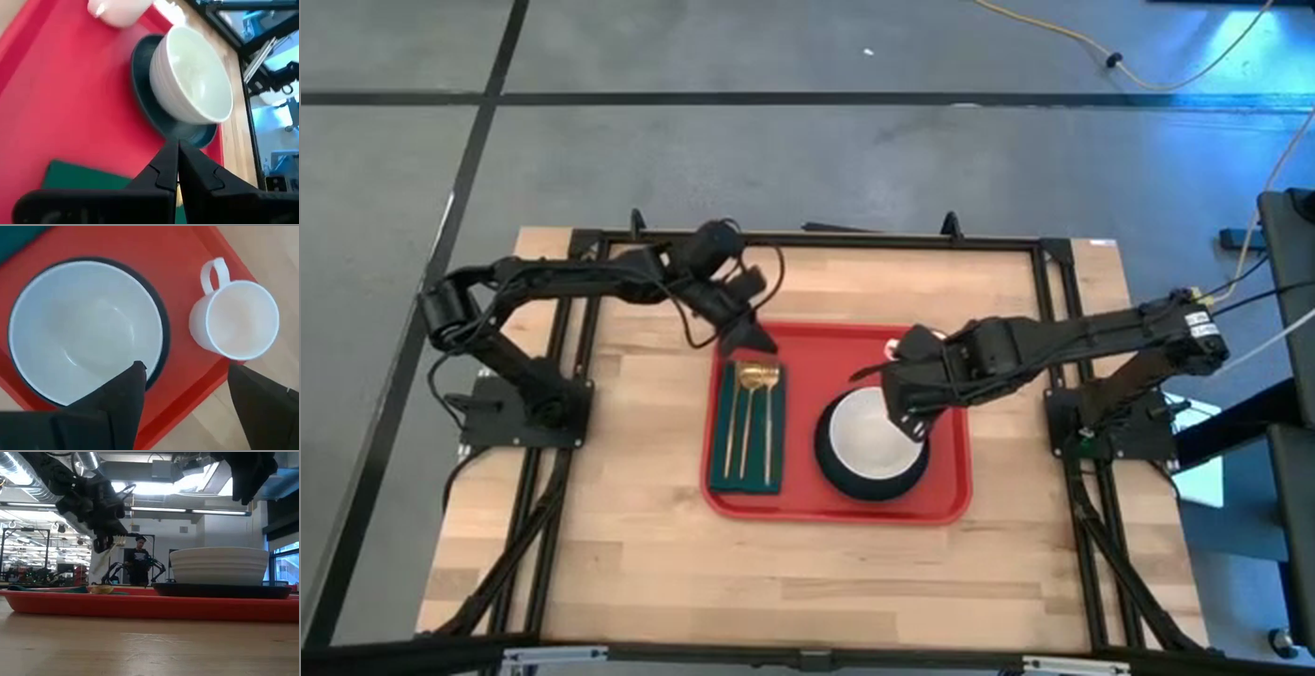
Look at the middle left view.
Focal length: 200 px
[request] Fingertips to the white mug @ (x=242, y=319): how far? A rough figure will do.
[reply] It measures 17 centimetres.
